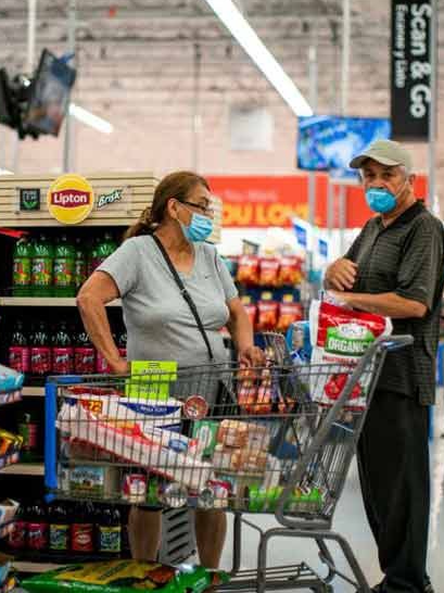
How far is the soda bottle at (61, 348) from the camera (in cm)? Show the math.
Edges: (63, 322), (63, 374)
Actual size ≈ 25.9 cm
Size in pixels = 374 - 322 = 52 px
Focal length ≈ 1040 px
Depth = focal length × actual size / size in pixels = 1040 × 25.9 / 52 = 518.0 cm
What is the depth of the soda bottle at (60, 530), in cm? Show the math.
Edges: (59, 502), (58, 552)
Actual size ≈ 24.4 cm
Size in pixels = √((59 - 58)² + (552 - 502)²) = 50 px
Depth = focal length × actual size / size in pixels = 1040 × 24.4 / 50 = 507.5 cm
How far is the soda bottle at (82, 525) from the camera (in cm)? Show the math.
Edges: (82, 503), (82, 554)
Actual size ≈ 25.4 cm
Size in pixels = 554 - 503 = 51 px
Depth = focal length × actual size / size in pixels = 1040 × 25.4 / 51 = 518.0 cm
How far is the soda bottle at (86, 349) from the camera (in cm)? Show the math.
Edges: (83, 329), (83, 374)
Actual size ≈ 22.9 cm
Size in pixels = 374 - 329 = 45 px
Depth = focal length × actual size / size in pixels = 1040 × 22.9 / 45 = 529.2 cm
